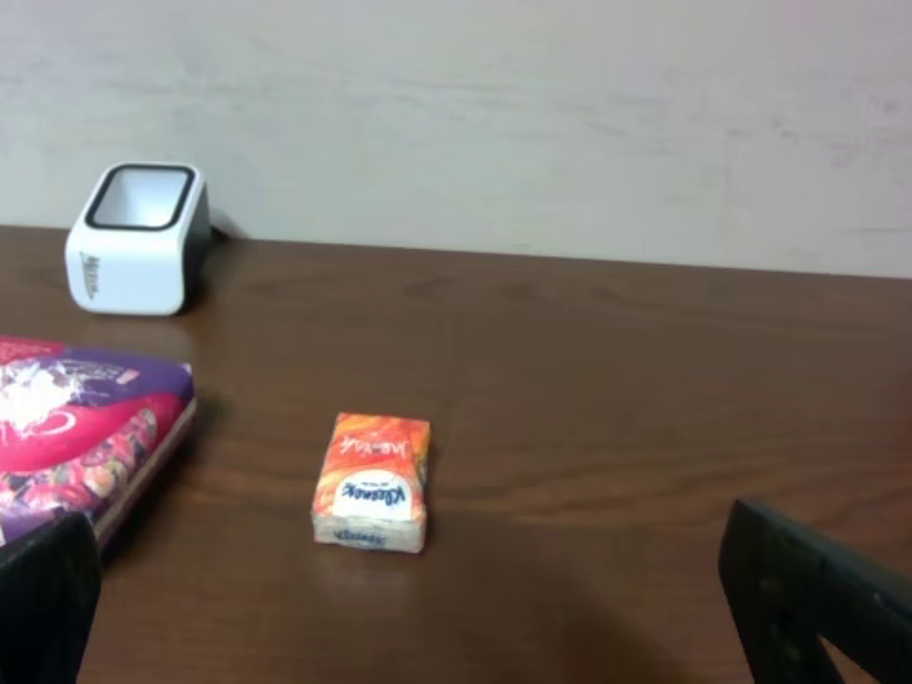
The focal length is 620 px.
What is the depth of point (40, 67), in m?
0.535
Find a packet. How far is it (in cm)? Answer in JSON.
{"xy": [31, 434], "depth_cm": 27.6}
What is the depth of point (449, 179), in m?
0.575
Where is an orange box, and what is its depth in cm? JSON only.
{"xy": [369, 504], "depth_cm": 28.7}
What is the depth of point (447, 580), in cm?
28.6
